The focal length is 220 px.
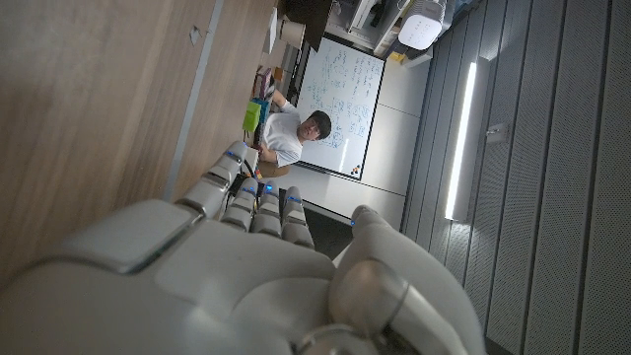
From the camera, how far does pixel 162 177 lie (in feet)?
0.741

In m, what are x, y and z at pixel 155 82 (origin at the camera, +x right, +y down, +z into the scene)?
(-0.131, -0.078, 0.183)

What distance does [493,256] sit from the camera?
4.514ft

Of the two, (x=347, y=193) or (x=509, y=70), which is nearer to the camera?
(x=509, y=70)

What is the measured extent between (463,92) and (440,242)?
1.266 metres

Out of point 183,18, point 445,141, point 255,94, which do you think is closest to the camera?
point 183,18

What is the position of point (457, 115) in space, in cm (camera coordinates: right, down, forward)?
(134.2, -56.6, 199.7)

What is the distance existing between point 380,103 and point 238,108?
2266 millimetres

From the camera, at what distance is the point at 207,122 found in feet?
1.012

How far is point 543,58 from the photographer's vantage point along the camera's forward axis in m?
1.386

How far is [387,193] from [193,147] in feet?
7.516

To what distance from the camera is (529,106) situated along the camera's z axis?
4.570 ft

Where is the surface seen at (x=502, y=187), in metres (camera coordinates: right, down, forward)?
(1.254, 0.031, 1.433)

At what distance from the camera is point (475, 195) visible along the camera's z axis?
63.31 inches

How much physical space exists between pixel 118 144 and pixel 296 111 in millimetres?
1736

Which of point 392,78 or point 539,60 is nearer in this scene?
point 539,60

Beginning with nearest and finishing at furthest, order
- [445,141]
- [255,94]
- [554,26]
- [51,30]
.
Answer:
[51,30], [255,94], [554,26], [445,141]

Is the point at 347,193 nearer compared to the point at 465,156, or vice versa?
the point at 465,156

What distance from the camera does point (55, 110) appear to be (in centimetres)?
11.4

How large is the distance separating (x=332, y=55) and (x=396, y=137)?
3.419 feet

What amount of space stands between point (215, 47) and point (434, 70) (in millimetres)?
2873

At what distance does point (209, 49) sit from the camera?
0.263 metres

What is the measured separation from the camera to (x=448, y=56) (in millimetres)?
2318
